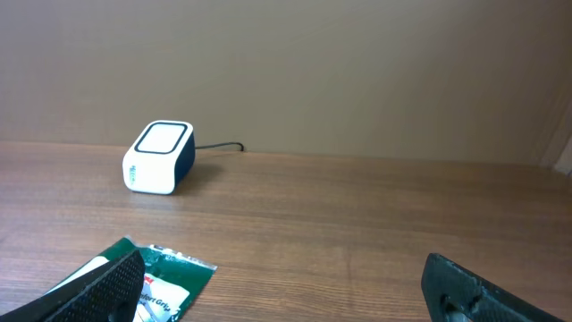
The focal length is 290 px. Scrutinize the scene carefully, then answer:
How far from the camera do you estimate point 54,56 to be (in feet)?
1.885

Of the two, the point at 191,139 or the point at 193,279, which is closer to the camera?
the point at 193,279

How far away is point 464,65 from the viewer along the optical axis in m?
0.544

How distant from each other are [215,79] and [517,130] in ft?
2.056

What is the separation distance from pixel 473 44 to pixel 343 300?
512 millimetres

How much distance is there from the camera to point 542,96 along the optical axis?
560mm

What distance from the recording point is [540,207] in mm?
472

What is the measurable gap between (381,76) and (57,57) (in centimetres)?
64.3

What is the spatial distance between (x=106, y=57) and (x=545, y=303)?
768 mm

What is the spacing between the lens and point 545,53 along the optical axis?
1.732 feet

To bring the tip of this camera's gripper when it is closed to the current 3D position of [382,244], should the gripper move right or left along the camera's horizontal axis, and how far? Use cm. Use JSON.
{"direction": "right", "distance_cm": 13.0}

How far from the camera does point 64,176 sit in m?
0.519

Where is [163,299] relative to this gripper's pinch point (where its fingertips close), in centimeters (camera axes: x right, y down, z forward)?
(-12.0, 10.4, 19.3)

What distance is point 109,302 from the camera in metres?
0.077

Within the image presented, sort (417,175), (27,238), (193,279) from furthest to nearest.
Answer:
(417,175) → (27,238) → (193,279)

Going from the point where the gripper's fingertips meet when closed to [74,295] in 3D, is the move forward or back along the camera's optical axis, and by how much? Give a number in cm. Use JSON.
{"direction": "back", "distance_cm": 3.0}

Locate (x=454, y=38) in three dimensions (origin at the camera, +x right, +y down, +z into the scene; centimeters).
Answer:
(31.3, -22.1, 52.5)

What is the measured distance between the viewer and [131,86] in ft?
1.946

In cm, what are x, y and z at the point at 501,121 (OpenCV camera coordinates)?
(44.5, -7.9, 58.6)

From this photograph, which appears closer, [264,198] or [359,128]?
[264,198]

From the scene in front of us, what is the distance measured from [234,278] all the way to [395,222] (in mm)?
245

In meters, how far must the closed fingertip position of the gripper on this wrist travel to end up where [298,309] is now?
0.226

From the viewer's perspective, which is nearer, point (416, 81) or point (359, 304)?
point (359, 304)

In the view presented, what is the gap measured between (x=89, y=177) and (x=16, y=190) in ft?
0.337

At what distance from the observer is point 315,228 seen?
15.96 inches

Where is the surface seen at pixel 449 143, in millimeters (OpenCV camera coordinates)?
(352, -35, 613)

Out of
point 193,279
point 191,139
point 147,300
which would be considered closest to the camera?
point 147,300
